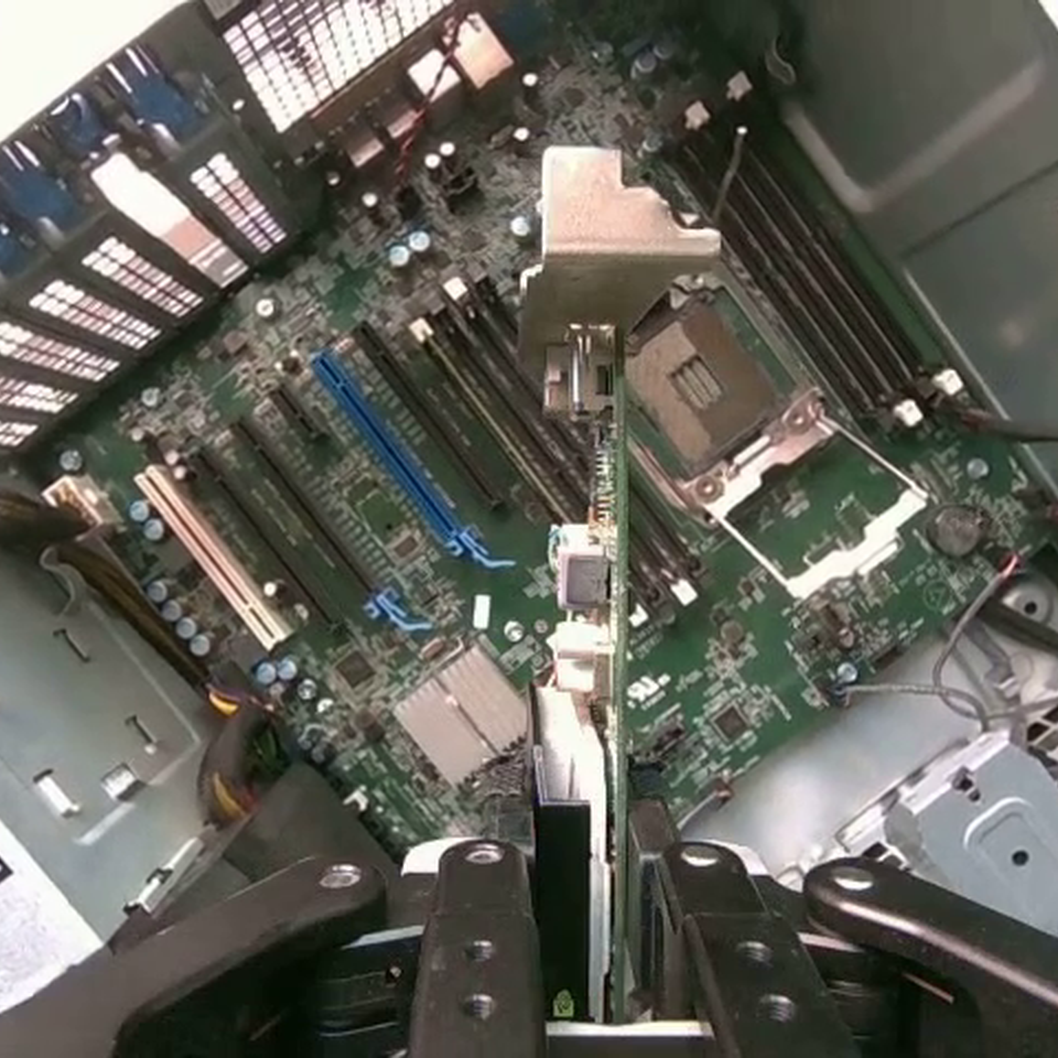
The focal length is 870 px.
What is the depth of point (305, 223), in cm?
34.0
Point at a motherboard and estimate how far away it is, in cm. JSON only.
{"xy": [338, 486], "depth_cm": 35.2}
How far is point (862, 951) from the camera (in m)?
0.10
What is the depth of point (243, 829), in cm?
26.3
